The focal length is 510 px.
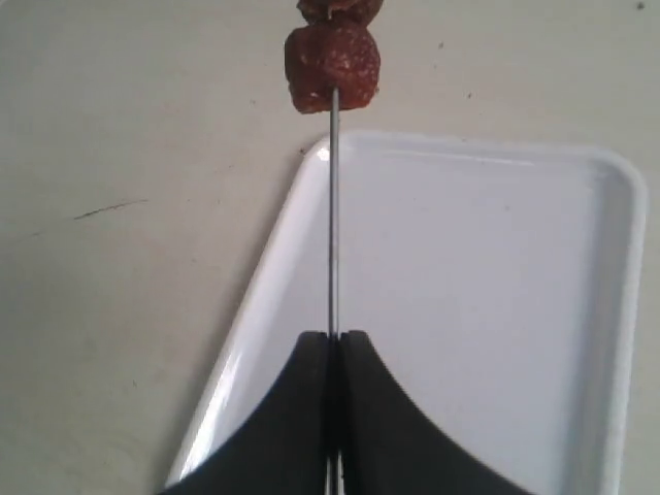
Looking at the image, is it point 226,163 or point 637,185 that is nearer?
point 637,185

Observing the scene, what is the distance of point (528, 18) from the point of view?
1.128 feet

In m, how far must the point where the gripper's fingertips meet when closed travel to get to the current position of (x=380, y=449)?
0.05

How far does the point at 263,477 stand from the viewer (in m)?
0.06

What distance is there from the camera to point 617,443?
0.675ft

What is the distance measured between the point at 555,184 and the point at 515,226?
0.03 m

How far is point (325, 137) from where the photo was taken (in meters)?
0.34

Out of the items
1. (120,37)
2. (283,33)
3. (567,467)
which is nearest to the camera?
(567,467)

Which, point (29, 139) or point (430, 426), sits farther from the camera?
point (29, 139)

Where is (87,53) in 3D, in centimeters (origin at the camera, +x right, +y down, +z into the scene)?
(-23.0, -16.7, 49.0)

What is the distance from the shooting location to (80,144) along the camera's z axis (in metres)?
0.42

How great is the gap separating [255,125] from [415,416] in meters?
0.32

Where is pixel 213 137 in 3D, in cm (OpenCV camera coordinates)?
(-8.5, -6.8, 38.0)

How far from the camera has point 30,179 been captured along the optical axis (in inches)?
16.60

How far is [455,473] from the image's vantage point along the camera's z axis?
0.213 feet

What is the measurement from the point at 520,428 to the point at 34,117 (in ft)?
1.52

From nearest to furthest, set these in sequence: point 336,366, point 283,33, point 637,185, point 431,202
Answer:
point 336,366 < point 637,185 < point 431,202 < point 283,33

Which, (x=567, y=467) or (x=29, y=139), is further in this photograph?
(x=29, y=139)

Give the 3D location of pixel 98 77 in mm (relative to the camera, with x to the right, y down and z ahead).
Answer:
(-207, -136, 463)

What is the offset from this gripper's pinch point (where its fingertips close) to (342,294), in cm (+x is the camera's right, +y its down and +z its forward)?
(0.7, 0.3, 16.3)

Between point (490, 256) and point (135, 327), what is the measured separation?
21.6 cm

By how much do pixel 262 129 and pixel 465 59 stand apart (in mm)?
148

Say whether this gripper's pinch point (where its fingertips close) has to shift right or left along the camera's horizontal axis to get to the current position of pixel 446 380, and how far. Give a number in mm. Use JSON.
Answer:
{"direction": "right", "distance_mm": 55}

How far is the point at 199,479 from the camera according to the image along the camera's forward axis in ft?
0.21

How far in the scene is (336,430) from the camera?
109 millimetres

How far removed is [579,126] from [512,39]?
8.4 centimetres

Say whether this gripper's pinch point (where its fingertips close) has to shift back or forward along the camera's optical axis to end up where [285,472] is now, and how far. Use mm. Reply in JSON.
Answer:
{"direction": "back", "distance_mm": 55}
